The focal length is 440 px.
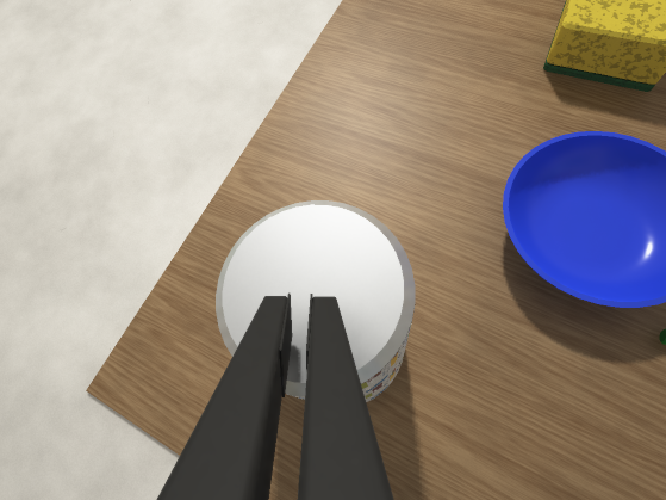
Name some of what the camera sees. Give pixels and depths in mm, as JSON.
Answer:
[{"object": "sponge", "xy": [629, 4], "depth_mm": 275}, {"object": "bowl", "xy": [611, 220], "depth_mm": 263}, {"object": "can", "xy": [323, 266], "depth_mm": 159}]

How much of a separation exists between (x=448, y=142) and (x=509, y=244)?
0.265ft

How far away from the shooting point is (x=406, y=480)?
0.230 metres

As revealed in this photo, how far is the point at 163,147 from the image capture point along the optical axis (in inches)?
12.99

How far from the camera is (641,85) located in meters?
0.293

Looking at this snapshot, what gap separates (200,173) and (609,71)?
28.7 cm

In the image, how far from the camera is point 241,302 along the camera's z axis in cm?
15.8

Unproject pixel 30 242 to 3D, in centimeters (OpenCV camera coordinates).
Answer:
(-22.2, -0.5, 31.2)

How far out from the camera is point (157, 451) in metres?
0.250

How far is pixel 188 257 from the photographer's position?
0.951ft

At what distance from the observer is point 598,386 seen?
236mm

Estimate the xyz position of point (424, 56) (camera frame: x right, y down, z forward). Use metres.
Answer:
(0.069, -0.146, 0.329)

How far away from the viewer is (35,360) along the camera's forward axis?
0.278 meters

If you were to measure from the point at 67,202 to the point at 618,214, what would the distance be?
37.4cm
